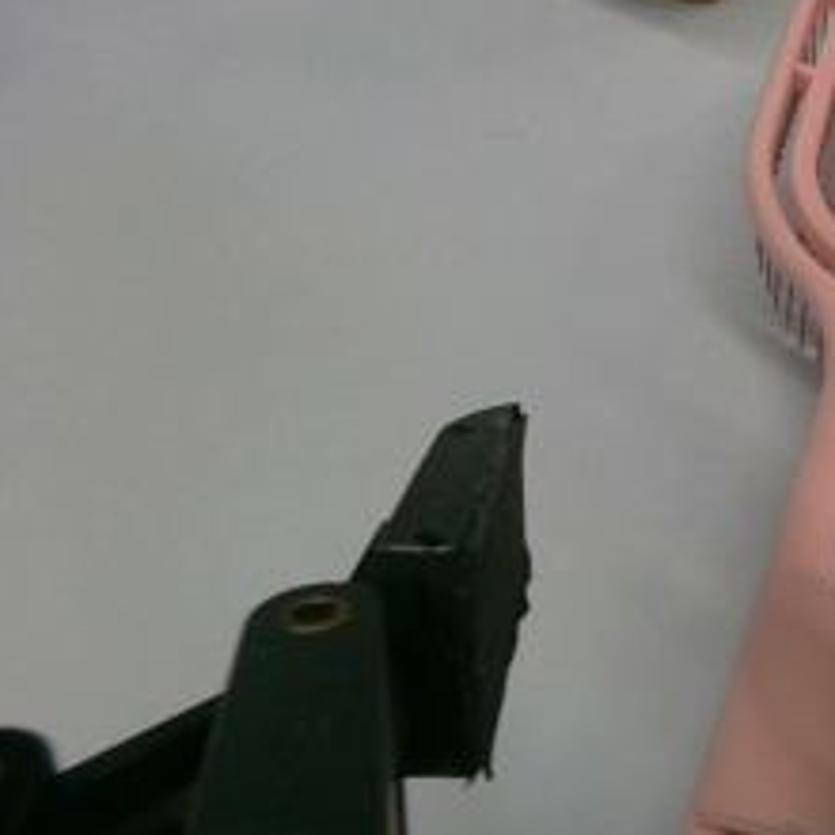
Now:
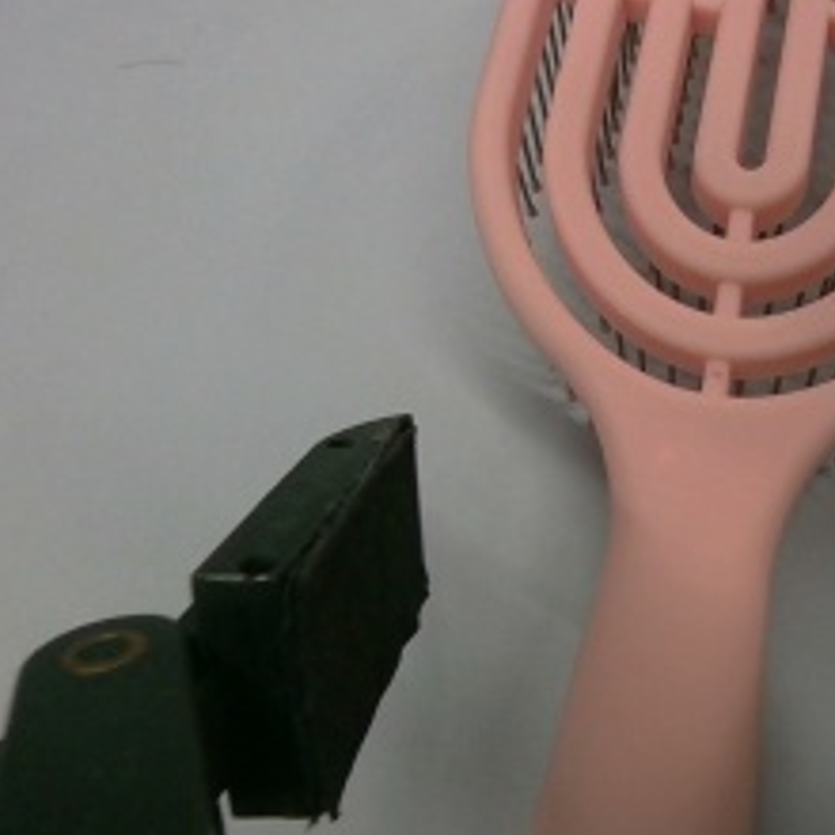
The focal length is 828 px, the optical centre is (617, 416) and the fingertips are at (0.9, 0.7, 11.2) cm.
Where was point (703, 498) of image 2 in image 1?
out of view
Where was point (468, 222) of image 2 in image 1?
[739, 206]
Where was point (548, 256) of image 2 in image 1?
[793, 221]
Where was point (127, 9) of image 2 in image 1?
[490, 103]
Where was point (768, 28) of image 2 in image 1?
out of view
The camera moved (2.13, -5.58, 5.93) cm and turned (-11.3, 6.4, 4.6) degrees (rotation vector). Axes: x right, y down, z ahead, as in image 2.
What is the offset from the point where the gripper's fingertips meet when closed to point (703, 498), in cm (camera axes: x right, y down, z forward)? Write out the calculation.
Same point in image 1: out of view, so can't triangulate
Estimated depth ≈ 9.6 cm
Right of the camera = (x - centre x) · depth / focal length = (703 - 617) · 9.6 / 828 = 1.0 cm
Down from the camera = (y - centre y) · depth / focal length = (498 - 416) · 9.6 / 828 = 1.0 cm
From the fingertips = (right, down, depth) - fingertips = (1.0, 1.0, 9.6) - (0.9, 0.7, 11.2) = (0.1, 0.3, -1.6) cm
Between the fingers? yes
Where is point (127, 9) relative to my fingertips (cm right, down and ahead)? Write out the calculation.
Same point in image 1: (490, 103)
Lens distortion: small
With the camera's turn undone = (490, 103) rotated by (11.3, -6.4, -4.6) degrees = (339, -96)
Disparity in x = 339 - 127 = 212 px
Pixels from centre = 339 - 617 = -278 px
Depth = (focal length · move right - pixels from centre · move ahead) / disparity = (828 · 2.13 - (-278) · 5.93) / 212 = (1763.64 - (-1648.54)) / 212 = 3412.18 / 212 = 16.1 cm
Right of the camera = (x - centre x) · depth / focal length = (127 - 617) · 16.1 / 828 = -9.5 cm
Down from the camera = (y - centre y) · depth / focal length = (9 - 416) · 16.1 / 828 = -7.9 cm
From the fingertips = (right, down, depth) - fingertips = (-9.5, -7.9, 16.1) - (0.9, 0.7, 11.2) = (-10.4, -8.6, 4.9) cm
Between the fingers? no
